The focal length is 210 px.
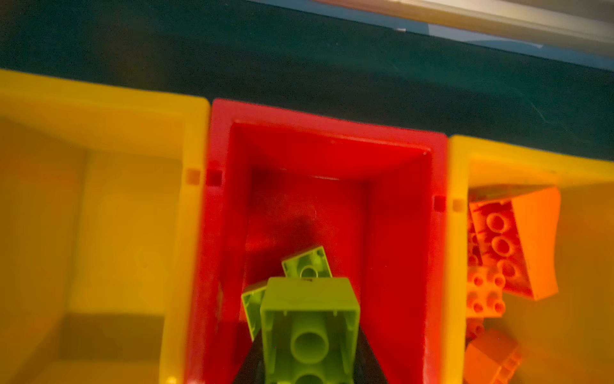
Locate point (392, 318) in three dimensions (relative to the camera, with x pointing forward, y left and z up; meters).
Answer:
(0.131, -0.055, -0.063)

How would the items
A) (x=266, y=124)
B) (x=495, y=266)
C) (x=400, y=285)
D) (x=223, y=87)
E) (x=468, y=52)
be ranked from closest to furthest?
(x=266, y=124) → (x=400, y=285) → (x=495, y=266) → (x=223, y=87) → (x=468, y=52)

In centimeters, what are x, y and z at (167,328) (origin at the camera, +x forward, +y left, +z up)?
(9.3, 5.9, -4.9)

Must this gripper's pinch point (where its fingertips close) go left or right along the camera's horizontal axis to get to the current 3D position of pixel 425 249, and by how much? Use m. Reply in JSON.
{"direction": "right", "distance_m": 0.064}

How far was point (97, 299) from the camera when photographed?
15.7 centimetres

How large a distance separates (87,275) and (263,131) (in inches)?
6.62

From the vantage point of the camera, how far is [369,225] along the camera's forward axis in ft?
0.575

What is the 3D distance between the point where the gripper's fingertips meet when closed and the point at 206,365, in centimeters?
4.8

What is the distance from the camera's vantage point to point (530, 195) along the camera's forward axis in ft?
0.462

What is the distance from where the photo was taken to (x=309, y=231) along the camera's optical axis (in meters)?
0.176

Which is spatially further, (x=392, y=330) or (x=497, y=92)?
(x=497, y=92)

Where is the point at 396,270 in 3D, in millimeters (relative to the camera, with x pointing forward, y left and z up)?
(132, -58, -37)

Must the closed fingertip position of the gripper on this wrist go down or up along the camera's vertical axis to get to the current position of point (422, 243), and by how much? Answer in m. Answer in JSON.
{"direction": "up", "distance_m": 0.033}

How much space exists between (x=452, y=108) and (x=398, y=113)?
0.055 metres

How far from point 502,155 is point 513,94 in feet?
0.499

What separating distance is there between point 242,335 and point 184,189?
121 millimetres

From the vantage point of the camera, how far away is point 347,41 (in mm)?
192

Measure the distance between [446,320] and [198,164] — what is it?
139 mm

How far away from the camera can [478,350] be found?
0.155 metres

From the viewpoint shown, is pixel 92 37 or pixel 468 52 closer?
pixel 92 37

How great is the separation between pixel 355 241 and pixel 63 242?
8.29 inches

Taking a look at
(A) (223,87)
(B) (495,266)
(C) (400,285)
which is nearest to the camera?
(C) (400,285)

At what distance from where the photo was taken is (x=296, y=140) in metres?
0.116

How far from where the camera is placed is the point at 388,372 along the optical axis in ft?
0.423

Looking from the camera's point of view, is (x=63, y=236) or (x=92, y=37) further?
(x=92, y=37)

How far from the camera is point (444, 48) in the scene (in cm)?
20.2

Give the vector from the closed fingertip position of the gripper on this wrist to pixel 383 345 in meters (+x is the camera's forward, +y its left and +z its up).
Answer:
(0.044, -0.052, -0.032)
